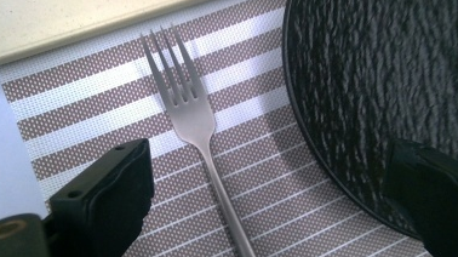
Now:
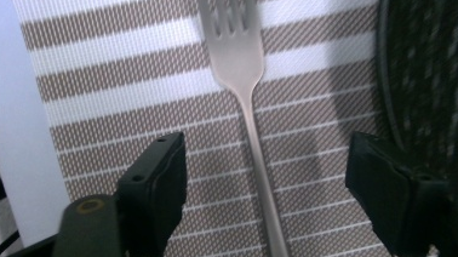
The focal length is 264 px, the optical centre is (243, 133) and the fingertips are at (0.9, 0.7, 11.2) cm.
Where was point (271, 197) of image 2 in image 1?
[239, 223]
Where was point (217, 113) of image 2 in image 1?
[184, 163]
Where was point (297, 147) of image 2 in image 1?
[253, 179]
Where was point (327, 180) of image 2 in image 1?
[284, 201]
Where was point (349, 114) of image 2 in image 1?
[288, 146]
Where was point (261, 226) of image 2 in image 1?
[236, 251]
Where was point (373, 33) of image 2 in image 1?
[285, 85]
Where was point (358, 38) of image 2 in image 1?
[280, 90]
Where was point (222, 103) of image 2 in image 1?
[187, 155]
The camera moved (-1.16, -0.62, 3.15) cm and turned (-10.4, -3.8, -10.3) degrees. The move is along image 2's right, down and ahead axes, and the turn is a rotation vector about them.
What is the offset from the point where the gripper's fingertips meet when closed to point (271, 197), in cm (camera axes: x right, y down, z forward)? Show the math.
Match in image 1: (239, 223)
Lens distortion: small
Corrected for the turn = (239, 223) rotated by (10.4, 3.8, 10.3) degrees = (245, 172)
Shift in x = 245 − 271 = -26 px
Pixels from centre = 245 − 243 = 2 px
Depth = (focal length × move right − pixels from centre × move ahead) ÷ shift = (264 × (-1.16) − 2 × 3.15) ÷ (-26) = (-306.24 − 6.3) ÷ (-26) = -312.54 ÷ (-26) = 12.0 cm
Right of the camera = (x − centre x) × depth ÷ focal length = (271 − 243) × 12.0 ÷ 264 = 1.3 cm
Down from the camera = (y − centre y) × depth ÷ focal length = (197 − 133) × 12.0 ÷ 264 = 2.9 cm
From the fingertips = (right, down, depth) − fingertips = (1.3, 2.9, 12.0) − (0.9, 0.7, 11.2) = (0.4, 2.2, 0.8) cm
If I closed now, would that point be between the fingertips? no
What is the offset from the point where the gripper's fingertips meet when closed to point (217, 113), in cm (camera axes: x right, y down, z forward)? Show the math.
Match in image 1: (184, 163)
Lens distortion: small
Corrected for the turn = (184, 163) rotated by (10.4, 3.8, 10.3) degrees = (202, 106)
Shift in x = 202 − 217 = -15 px
Pixels from centre = 202 − 243 = -41 px
Depth = (focal length × move right − pixels from centre × move ahead) ÷ shift = (264 × (-1.16) − (-41) × 3.15) ÷ (-15) = (-306.24 − (-129.15)) ÷ (-15) = -177.09 ÷ (-15) = 11.8 cm
Right of the camera = (x − centre x) × depth ÷ focal length = (217 − 243) × 11.8 ÷ 264 = -1.2 cm
Down from the camera = (y − centre y) × depth ÷ focal length = (113 − 133) × 11.8 ÷ 264 = -0.9 cm
From the fingertips = (right, down, depth) − fingertips = (-1.2, -0.9, 11.8) − (0.9, 0.7, 11.2) = (-2.1, -1.6, 0.6) cm
If I closed now, would that point be between the fingertips? maybe
